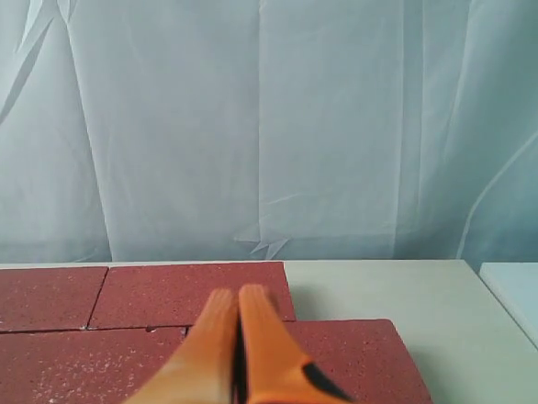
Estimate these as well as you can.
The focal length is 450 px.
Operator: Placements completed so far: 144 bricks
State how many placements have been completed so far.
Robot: So far, 144 bricks have been placed.
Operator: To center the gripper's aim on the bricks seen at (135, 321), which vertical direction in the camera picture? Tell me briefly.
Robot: That's a move down.
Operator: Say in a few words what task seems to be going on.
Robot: Laying or arranging red bricks.
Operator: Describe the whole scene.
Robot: Several flat, dark red blocks lie close together on a pale tabletop, with orange gripper fingers reaching in from the bottom of the view. A wrinkled, pale blue-grey sheet hangs behind the table, and part of another white surface shows at the right.
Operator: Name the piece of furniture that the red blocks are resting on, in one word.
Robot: Table
